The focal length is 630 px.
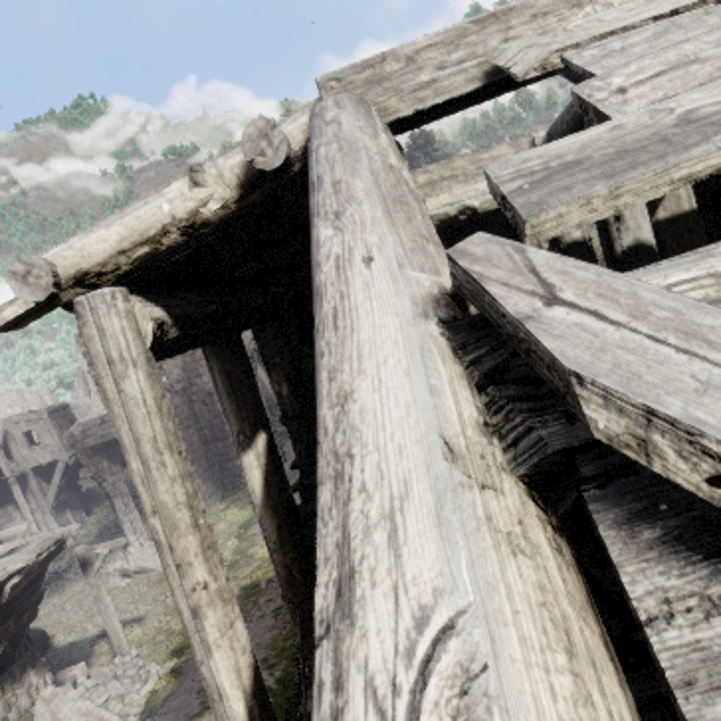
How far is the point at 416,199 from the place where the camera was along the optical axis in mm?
2862

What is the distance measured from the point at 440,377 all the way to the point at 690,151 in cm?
146

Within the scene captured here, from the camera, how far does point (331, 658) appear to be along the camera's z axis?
42.2 inches

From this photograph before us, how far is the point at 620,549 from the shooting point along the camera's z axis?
3.44 feet

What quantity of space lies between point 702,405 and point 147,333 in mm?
4529

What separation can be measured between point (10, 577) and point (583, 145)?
17.0 meters

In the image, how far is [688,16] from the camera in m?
3.42

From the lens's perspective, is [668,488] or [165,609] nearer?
[668,488]

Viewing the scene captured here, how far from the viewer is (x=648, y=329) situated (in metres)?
1.21

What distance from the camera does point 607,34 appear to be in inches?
140

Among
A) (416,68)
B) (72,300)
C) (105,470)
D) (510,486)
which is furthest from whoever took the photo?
(105,470)

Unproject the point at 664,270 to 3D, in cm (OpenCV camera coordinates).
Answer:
(83, -25, 164)

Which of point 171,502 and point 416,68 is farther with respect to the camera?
point 171,502

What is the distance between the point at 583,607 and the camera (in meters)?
1.07

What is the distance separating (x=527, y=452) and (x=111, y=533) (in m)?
40.3

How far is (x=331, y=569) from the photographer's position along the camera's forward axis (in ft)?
4.03

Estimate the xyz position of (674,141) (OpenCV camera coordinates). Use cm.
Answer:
(120, -83, 230)

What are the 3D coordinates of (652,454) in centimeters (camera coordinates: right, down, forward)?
(48, 16, 99)

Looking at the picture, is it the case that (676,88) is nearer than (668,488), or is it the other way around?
(668,488)

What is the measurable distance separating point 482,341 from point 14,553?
59.5 feet

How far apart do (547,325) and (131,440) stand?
415 centimetres

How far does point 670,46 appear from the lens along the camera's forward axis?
301 centimetres

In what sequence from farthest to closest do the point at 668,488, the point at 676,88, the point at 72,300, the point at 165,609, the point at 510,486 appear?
the point at 165,609, the point at 72,300, the point at 676,88, the point at 510,486, the point at 668,488
